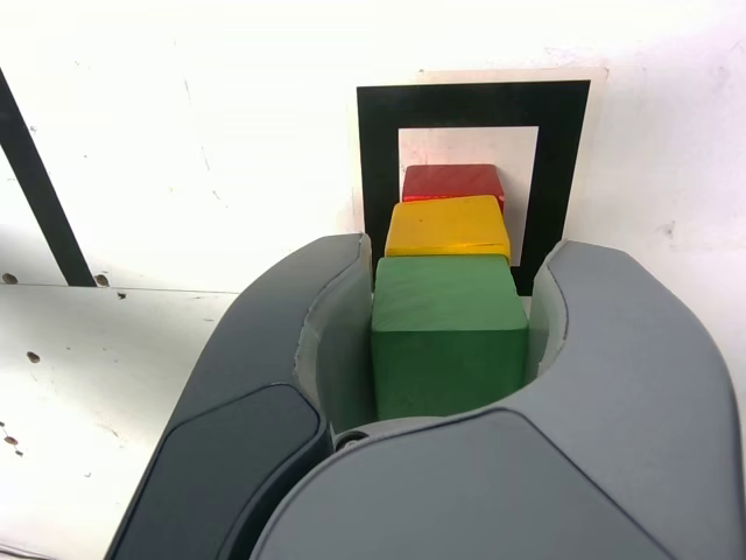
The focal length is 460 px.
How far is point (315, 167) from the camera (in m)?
0.220
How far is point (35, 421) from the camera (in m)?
0.360
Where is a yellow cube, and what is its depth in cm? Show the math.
Location: (449, 225)
Endpoints: (390, 223), (506, 228)
Apparent size = sqrt((506 - 390)^2 + (228 - 223)^2) = 116 px
Real size ≈ 3.9 cm
Depth = focal length * real size / apparent size = 460 * 3.9 / 116 = 15.5 cm
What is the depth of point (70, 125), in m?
0.225
